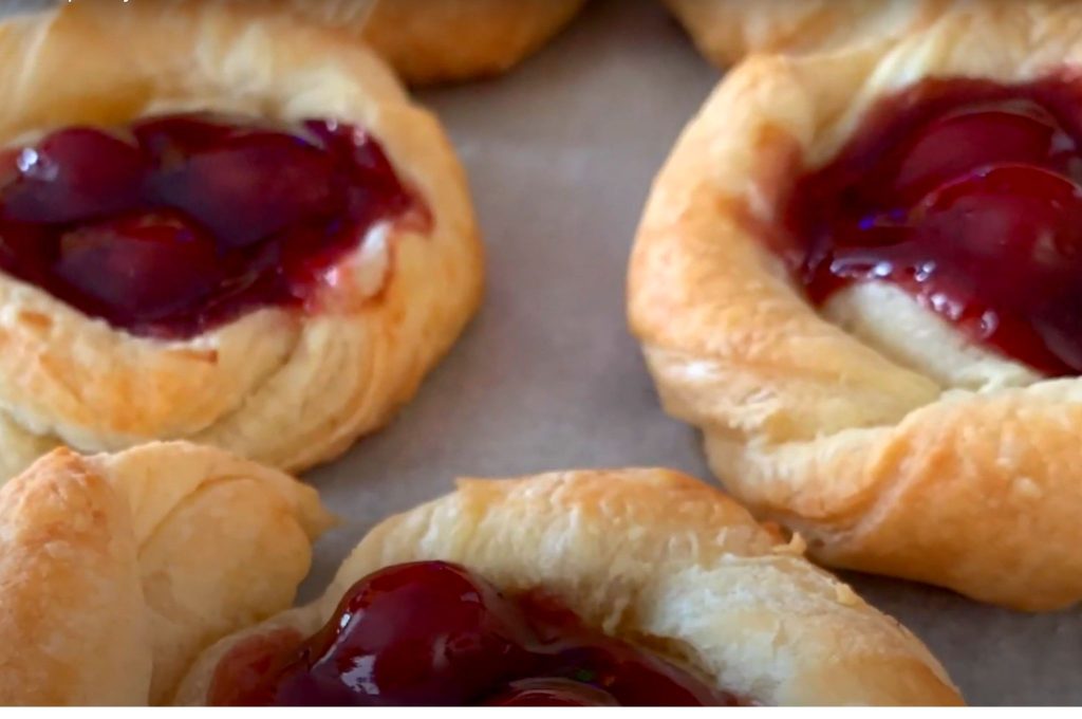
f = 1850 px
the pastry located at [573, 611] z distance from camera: 0.20 meters
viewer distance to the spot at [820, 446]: 0.23 meters
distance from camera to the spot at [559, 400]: 0.26 meters
